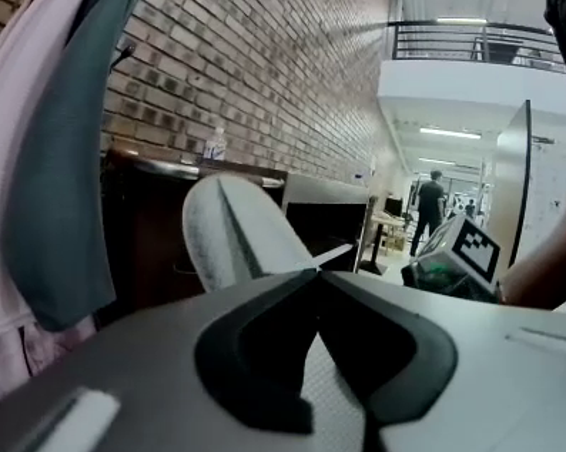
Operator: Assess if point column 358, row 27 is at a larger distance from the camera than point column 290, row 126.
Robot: Yes.
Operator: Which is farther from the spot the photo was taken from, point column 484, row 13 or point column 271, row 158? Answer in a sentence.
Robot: The more distant is point column 484, row 13.
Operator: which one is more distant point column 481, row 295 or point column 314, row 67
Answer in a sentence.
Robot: The more distant is point column 314, row 67.
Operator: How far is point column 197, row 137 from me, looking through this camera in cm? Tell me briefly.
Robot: Looks like 76.9 cm.
